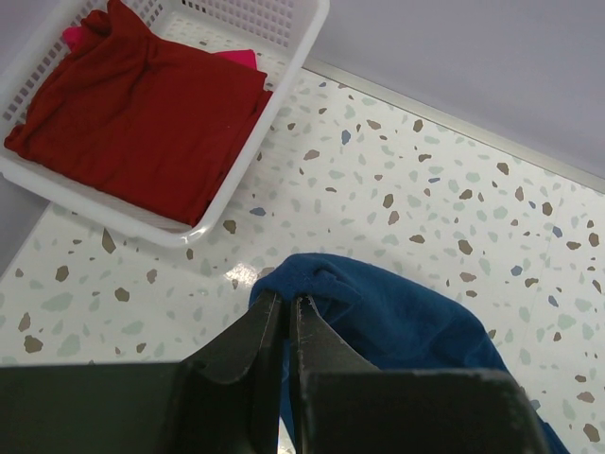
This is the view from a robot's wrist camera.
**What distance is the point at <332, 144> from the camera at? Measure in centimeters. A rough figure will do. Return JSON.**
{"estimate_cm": 49}

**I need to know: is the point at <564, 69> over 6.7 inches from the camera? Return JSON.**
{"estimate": true}

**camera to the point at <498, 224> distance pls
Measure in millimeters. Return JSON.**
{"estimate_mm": 477}

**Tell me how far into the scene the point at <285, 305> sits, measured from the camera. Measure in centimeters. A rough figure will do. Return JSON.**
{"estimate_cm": 12}

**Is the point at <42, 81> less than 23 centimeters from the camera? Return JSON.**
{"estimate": false}

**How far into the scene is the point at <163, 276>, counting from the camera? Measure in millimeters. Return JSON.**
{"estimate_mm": 436}

